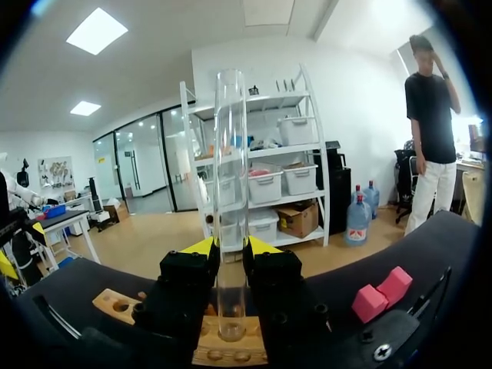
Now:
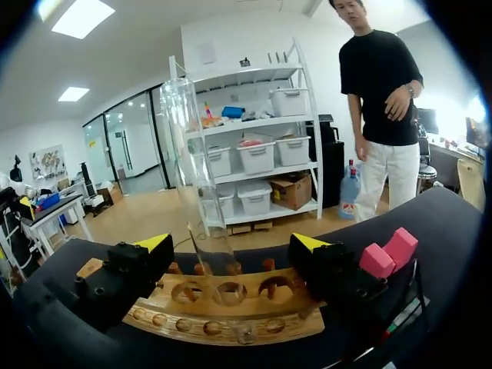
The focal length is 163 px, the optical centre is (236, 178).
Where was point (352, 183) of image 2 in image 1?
[358, 209]
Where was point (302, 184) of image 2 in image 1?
[309, 212]
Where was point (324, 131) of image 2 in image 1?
[331, 158]
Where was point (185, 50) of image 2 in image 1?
[196, 75]
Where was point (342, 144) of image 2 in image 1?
[349, 170]
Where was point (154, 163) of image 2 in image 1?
[162, 185]
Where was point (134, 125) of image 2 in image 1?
[143, 146]
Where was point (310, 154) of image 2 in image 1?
[317, 182]
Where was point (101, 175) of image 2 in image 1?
[108, 192]
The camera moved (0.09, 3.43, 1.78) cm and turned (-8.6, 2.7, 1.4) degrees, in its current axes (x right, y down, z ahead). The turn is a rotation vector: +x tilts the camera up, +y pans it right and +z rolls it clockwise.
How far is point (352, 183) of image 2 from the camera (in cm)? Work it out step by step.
Same point in image 1: (358, 209)
Lens distortion: too large to triangulate
Estimated depth ≈ 120.8 cm
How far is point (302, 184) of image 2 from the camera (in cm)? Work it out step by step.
Same point in image 1: (309, 212)
Lens distortion: too large to triangulate
Estimated depth ≈ 139.3 cm
